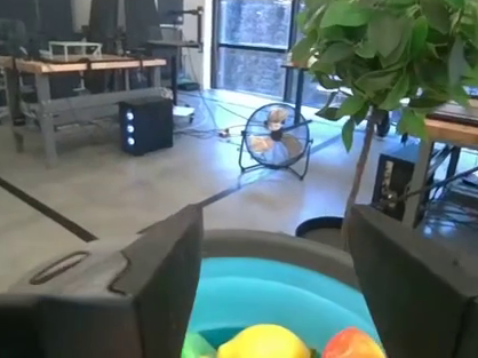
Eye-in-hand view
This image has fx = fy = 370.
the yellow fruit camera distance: 20.3 centimetres
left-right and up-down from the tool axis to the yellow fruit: 0.1 centimetres to the left; 11.0 centimetres down
